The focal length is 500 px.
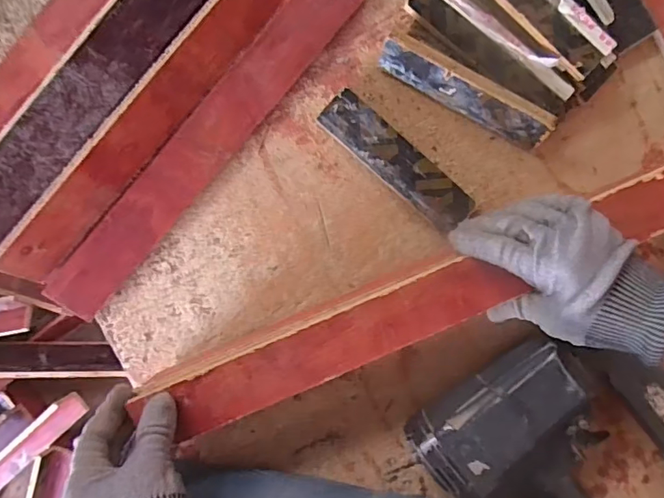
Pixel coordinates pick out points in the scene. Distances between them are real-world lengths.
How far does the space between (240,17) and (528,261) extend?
314 millimetres

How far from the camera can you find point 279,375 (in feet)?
1.387

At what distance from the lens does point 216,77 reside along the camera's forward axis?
0.461 metres

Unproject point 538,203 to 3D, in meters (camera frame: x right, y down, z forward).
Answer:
(0.163, -0.035, 0.385)

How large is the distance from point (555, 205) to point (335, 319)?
0.644 ft

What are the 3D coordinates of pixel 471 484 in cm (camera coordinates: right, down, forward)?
(11.3, 18.8, 39.8)

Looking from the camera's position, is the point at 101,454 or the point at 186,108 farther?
the point at 186,108

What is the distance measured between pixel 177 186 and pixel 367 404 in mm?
271

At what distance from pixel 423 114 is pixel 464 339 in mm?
216

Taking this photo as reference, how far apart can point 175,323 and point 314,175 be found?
19.7 cm

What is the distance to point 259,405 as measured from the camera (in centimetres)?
43.0

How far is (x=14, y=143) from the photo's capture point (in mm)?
415

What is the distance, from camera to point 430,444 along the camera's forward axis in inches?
15.87

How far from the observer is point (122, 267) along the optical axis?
1.649ft

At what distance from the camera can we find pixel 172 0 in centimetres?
41.5

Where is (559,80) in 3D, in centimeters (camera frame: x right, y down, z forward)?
(19.8, -14.5, 42.4)

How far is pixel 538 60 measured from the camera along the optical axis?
1.389 feet

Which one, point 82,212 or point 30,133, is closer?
point 30,133

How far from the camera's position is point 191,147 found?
18.63 inches

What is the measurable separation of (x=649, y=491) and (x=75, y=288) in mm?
572
